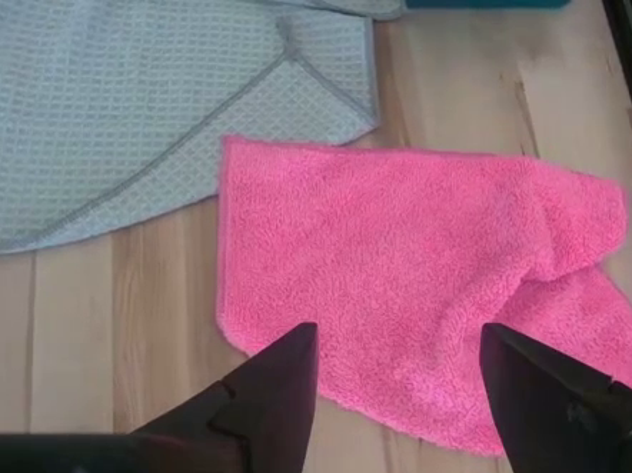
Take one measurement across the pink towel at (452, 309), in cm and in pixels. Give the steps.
Actual span ~ 20.2 cm
Endpoints: (443, 446), (463, 154)
Span in pixels = sqrt((463 - 443)**2 + (446 - 154)**2) = 293 px
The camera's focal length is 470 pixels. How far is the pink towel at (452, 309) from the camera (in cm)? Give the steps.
Distance = focal length * actual span / span in pixels = 470 * 20.2 / 293 = 32.4 cm
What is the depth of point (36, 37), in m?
0.313
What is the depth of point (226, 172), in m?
0.306
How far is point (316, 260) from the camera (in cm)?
30.3
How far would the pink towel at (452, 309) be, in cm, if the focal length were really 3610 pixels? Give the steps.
Distance = focal length * actual span / span in pixels = 3610 * 20.2 / 293 = 248.9 cm
